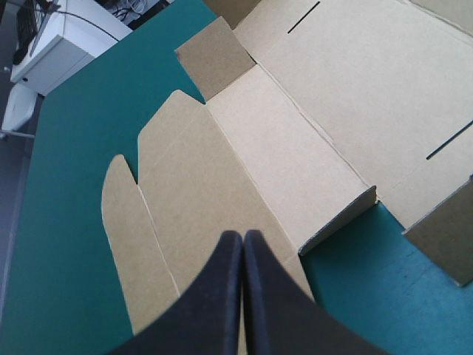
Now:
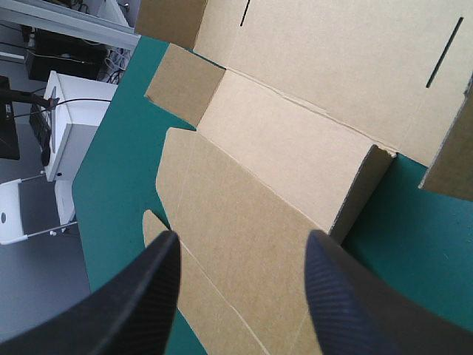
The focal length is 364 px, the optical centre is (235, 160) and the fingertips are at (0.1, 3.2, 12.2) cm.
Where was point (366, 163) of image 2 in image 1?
[357, 202]
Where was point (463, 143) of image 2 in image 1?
[450, 213]
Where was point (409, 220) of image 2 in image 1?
[364, 259]
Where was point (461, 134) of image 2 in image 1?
[452, 206]
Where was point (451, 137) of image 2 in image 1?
[445, 205]
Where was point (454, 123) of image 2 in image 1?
[452, 196]
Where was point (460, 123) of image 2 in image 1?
[455, 198]
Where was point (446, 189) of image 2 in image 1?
[421, 244]
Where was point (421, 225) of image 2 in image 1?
[373, 266]
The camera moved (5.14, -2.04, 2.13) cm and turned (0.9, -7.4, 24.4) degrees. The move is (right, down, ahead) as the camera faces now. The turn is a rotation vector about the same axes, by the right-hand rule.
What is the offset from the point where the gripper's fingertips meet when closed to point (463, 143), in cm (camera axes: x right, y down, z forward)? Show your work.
Match in image 1: (450, 213)
Lens distortion: small
Without the rotation = (450, 213) rotated by (-0.9, 7.4, -24.4) degrees = (522, 111)
Shift in x = 522 − 463 = 59 px
Pixels from centre = 522 − 235 = 287 px
Depth = (focal length × move right − pixels from centre × move ahead) ÷ shift = (364 × 5.14 − 287 × 2.13) ÷ 59 = (1870.96 − 611.31) ÷ 59 = 1259.65 ÷ 59 = 21.4 cm
Right of the camera ≈ 13.2 cm
Down from the camera ≈ -1.0 cm
Offset = (right, down, depth) − fingertips = (13.2, -1.0, 21.4) − (0.1, 3.2, 12.2) = (13.1, -4.2, 9.2) cm
Between the fingers? no
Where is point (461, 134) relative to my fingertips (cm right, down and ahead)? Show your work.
Match in image 1: (452, 206)
Lens distortion: small
Without the rotation = (452, 206) rotated by (-0.9, 7.4, -24.4) degrees = (521, 103)
Shift in x = 521 − 461 = 60 px
Pixels from centre = 521 − 235 = 286 px
Depth = (focal length × move right − pixels from centre × move ahead) ÷ shift = (364 × 5.14 − 286 × 2.13) ÷ 60 = (1870.96 − 609.18) ÷ 60 = 1261.78 ÷ 60 = 21.0 cm
Right of the camera = (x − centre x) × depth ÷ focal length = (461 − 235) × 21.0 ÷ 364 = 13.0 cm
Down from the camera = (y − centre y) × depth ÷ focal length = (134 − 160) × 21.0 ÷ 364 = -1.5 cm
Offset = (right, down, depth) − fingertips = (13.0, -1.5, 21.0) − (0.1, 3.2, 12.2) = (12.9, -4.7, 8.8) cm
Between the fingers? no
